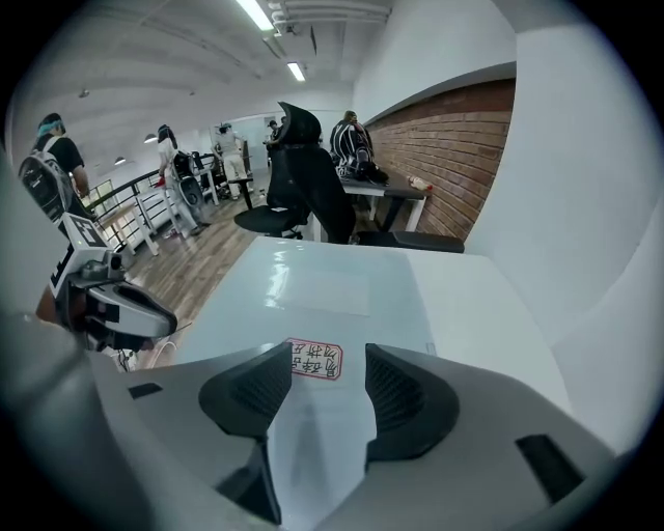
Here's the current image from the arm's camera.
When the surface at column 211, row 227 and the surface at column 374, row 258 are compared by camera distance, the farther is the surface at column 211, row 227.
The surface at column 374, row 258 lies at a distance from the surface at column 406, row 371 of about 0.25m.
Measured from the camera, the closer of the surface at column 406, row 371 and the surface at column 307, row 168 is the surface at column 406, row 371.
When the surface at column 211, row 247 and the surface at column 247, row 188 are compared by camera distance, the farther is the surface at column 211, row 247.
In camera coordinates, the surface at column 393, row 300 has a depth of 0.23m.
